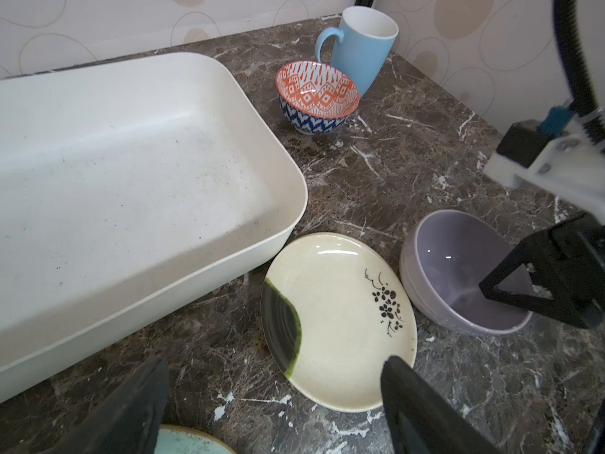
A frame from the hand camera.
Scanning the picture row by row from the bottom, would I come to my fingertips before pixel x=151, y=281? yes
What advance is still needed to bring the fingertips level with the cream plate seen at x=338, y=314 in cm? approximately 12.9 cm
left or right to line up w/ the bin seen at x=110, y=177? left
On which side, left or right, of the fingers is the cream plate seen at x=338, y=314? right
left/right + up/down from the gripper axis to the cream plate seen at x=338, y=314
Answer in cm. right: 6.6 cm and down: 10.0 cm
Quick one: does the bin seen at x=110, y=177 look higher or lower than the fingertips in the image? higher
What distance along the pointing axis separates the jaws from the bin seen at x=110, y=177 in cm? approximately 23.1 cm
